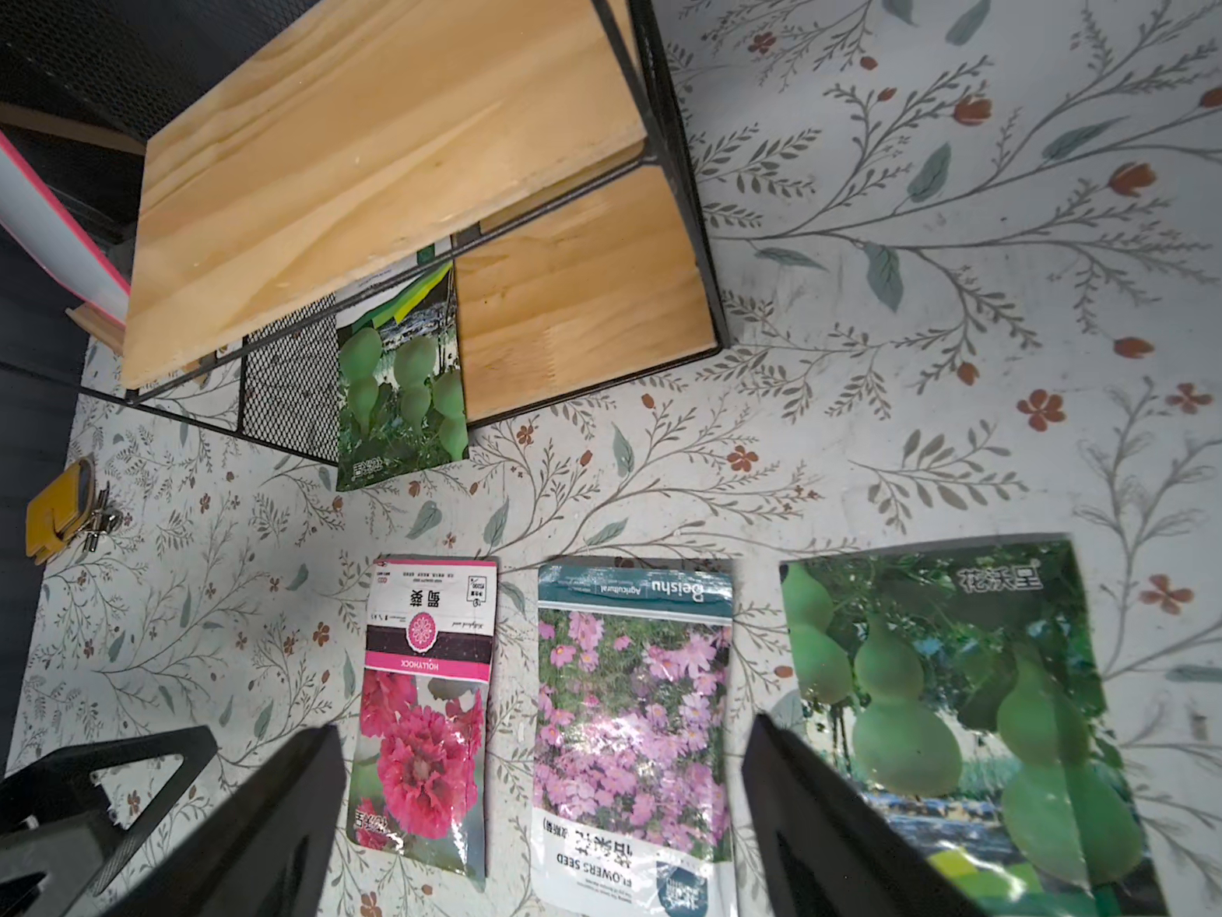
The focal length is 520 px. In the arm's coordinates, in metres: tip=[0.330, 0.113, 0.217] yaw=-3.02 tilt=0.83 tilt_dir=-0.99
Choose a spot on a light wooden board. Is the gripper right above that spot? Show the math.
Light wooden board: at (408, 114)
Where the gripper would land: (721, 661)
Offset right in the image ~ -0.081 m
Offset up in the image ~ 0.202 m
Image right, in the arm's axes = (cos(yaw), sin(yaw)) = (cos(-3.02), sin(-3.02)) = (-0.993, -0.121)
Image up, in the arm's axes = (-sin(yaw), cos(yaw)) = (0.121, -0.993)
Move = offset right * image right + offset up * image up = -0.081 * (-0.993, -0.121) + 0.202 * (0.121, -0.993) = (0.105, -0.191) m
Goal = tip + move = (0.330, 0.113) + (0.105, -0.191) = (0.435, -0.078) m
Length of the move = sqrt(0.105**2 + (-0.191)**2) = 0.218 m
Lined up (within 0.02 m)? 0.218 >= 0.02, so no
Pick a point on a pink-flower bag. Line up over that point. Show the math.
Pink-flower bag: at (428, 630)
Where the gripper would land: (721, 661)
Offset right in the image ~ -0.192 m
Offset up in the image ~ 0.010 m
Image right, in the arm's axes = (cos(yaw), sin(yaw)) = (cos(-3.02), sin(-3.02)) = (-0.993, -0.121)
Image up, in the arm's axes = (-sin(yaw), cos(yaw)) = (0.121, -0.993)
Move = offset right * image right + offset up * image up = -0.192 * (-0.993, -0.121) + 0.010 * (0.121, -0.993) = (0.192, 0.013) m
Goal = tip + move = (0.330, 0.113) + (0.192, 0.013) = (0.522, 0.126) m
Length of the move = sqrt(0.192**2 + 0.013**2) = 0.192 m
Lined up before the move (within 0.02 m)? 0.192 >= 0.02, so no
